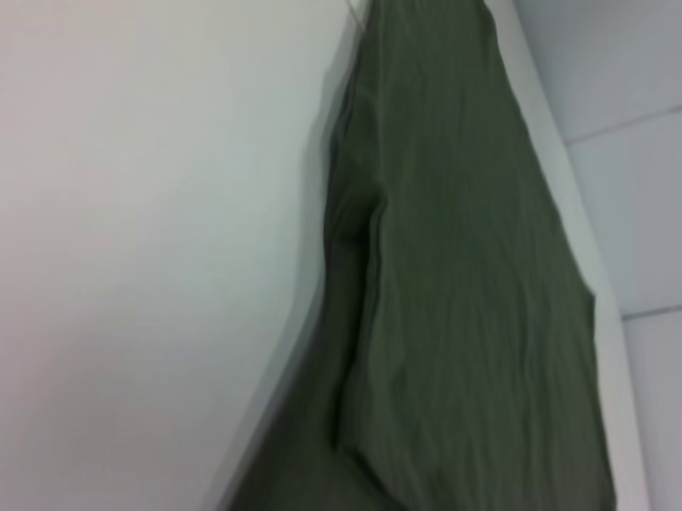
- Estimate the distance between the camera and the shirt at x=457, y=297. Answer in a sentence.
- The depth is 13.6 inches.
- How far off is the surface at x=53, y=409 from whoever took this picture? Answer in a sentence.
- I'd say 4.7 inches.
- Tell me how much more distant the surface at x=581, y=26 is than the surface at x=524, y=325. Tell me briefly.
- 15.5 inches behind.
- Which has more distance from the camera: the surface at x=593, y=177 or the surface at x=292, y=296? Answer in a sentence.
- The more distant is the surface at x=593, y=177.
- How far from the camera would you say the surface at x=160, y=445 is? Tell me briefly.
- 5.5 inches or so.
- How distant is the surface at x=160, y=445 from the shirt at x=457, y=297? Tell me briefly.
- Straight line: 9.1 inches.
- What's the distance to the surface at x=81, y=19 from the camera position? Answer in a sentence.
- I'd say 5.9 inches.
